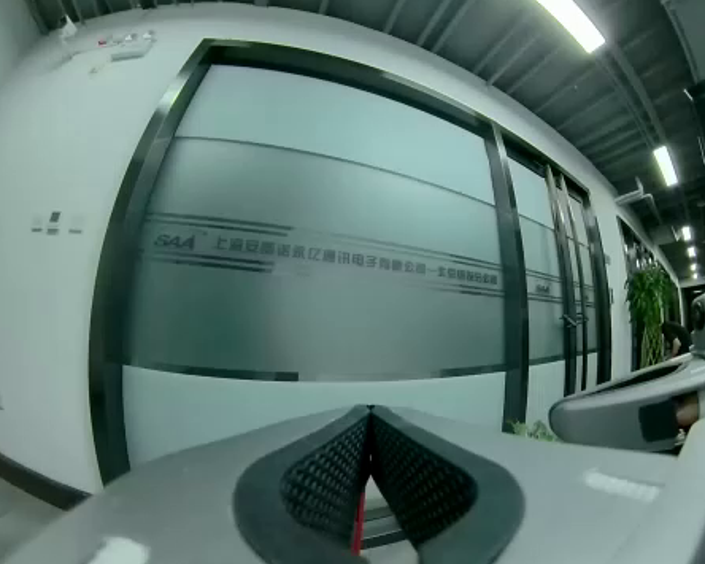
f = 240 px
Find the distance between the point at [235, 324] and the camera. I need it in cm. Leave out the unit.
86.4
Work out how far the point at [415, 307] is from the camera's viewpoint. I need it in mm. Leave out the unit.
1104
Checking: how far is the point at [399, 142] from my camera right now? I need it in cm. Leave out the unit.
130.4
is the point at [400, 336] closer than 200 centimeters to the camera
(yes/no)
yes
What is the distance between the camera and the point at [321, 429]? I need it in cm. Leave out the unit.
8.6
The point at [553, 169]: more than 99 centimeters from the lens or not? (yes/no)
yes
